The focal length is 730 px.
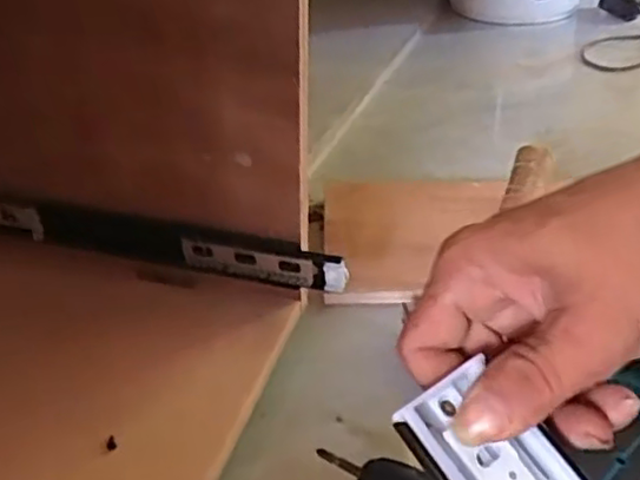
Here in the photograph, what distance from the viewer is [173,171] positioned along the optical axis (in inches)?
24.26

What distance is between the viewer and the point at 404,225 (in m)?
0.795

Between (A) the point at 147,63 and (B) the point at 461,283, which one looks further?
(A) the point at 147,63

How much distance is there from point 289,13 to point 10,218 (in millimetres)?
363

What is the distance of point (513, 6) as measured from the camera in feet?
4.482

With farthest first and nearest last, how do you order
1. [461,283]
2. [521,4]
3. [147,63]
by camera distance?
[521,4]
[147,63]
[461,283]

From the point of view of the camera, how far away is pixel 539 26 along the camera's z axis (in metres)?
1.376

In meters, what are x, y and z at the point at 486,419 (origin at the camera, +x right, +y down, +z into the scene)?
(0.057, 0.061, 0.259)

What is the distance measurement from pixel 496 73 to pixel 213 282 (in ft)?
2.408

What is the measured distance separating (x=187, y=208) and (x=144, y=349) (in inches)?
4.87

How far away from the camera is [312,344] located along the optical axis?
67.2cm

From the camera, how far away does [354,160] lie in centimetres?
94.3

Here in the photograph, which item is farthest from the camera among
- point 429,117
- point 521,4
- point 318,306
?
point 521,4

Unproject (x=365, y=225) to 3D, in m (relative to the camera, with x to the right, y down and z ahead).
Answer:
(0.050, -0.017, 0.797)

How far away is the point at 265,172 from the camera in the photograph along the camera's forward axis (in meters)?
0.578

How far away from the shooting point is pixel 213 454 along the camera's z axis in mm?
517

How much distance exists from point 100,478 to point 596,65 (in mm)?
1040

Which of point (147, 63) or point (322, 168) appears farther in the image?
point (322, 168)

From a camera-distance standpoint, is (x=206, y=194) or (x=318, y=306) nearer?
(x=206, y=194)

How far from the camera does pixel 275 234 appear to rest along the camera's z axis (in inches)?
23.98

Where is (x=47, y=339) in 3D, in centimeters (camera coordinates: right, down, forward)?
(-22.6, 8.1, 60.6)

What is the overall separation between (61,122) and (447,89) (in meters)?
0.676

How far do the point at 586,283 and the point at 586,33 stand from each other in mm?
1297
